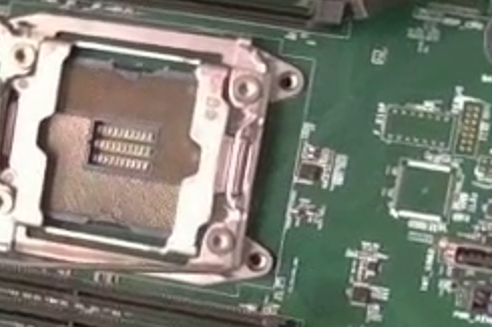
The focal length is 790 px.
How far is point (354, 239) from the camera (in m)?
0.24
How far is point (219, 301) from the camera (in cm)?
24.9
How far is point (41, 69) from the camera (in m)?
0.25
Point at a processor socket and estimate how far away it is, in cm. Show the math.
Position in the image: (127, 127)
Edges: (111, 267), (144, 26)
Size in pixels = sqrt((144 - 111)^2 + (267 - 26)^2) = 243 px
True size ≈ 7.6 cm
Depth = focal length * true size / size in pixels = 790 * 7.6 / 243 = 24.7 cm
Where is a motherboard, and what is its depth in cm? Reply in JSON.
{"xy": [59, 181], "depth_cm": 25.1}
